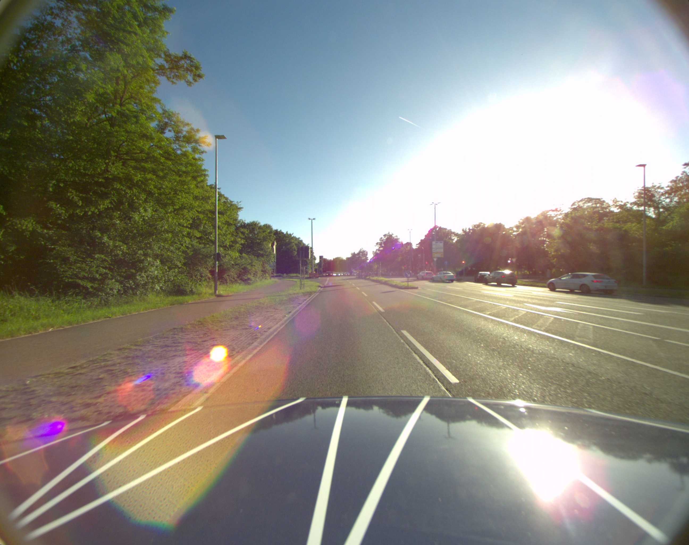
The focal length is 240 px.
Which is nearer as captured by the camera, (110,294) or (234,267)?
(110,294)

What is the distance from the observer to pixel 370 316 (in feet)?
29.0

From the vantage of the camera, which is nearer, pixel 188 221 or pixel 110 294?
pixel 110 294

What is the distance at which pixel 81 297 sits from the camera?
8421mm

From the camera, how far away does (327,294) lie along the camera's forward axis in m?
17.4

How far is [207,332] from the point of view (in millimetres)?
7152

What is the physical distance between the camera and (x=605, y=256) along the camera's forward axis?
89.7 feet

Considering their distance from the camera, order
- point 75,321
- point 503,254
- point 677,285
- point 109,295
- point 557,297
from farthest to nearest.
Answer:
point 503,254, point 677,285, point 557,297, point 109,295, point 75,321

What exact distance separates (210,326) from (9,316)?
4829mm

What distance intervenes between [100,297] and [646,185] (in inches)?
1964

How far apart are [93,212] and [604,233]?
1765 inches

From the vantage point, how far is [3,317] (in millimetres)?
6216

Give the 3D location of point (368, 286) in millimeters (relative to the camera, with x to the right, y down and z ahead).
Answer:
(2239, 1102, 24475)

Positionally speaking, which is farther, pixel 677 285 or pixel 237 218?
pixel 237 218

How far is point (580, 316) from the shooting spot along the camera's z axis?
775cm

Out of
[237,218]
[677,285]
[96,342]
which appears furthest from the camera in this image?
[237,218]

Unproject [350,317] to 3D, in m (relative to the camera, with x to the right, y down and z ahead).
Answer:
(0.16, 1.54, 8.91)

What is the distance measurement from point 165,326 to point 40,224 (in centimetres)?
811

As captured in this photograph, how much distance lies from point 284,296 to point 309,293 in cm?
234

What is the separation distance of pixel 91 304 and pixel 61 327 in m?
2.75

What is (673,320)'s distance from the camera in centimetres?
707

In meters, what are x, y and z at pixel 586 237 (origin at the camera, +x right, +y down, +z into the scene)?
(28.93, -4.50, 29.04)

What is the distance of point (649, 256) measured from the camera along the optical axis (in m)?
20.4
